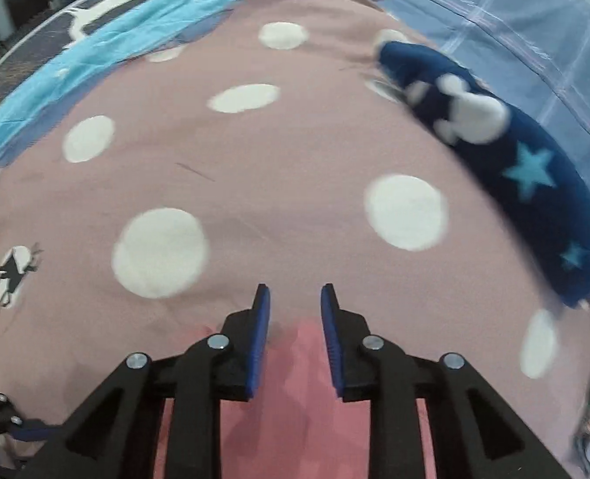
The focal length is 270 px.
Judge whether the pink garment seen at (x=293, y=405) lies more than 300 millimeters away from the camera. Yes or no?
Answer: No.
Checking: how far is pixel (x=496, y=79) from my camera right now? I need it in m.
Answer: Roughly 0.451 meters.
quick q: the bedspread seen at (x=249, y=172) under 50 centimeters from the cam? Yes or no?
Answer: Yes.
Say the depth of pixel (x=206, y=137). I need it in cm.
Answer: Roughly 21.4 centimeters.
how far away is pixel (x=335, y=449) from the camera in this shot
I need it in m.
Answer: Roughly 0.128 meters.
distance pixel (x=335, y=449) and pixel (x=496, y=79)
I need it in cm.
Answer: Roughly 80.0 centimeters.
